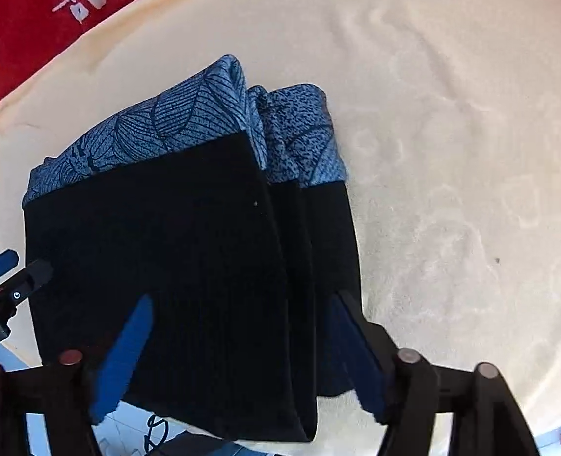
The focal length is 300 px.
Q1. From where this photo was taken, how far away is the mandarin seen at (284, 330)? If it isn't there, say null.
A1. null

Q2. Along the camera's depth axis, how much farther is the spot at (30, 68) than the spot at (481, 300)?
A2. I'd say 117 millimetres.

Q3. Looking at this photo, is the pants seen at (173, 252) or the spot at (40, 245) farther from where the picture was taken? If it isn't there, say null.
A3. That would be the spot at (40, 245).

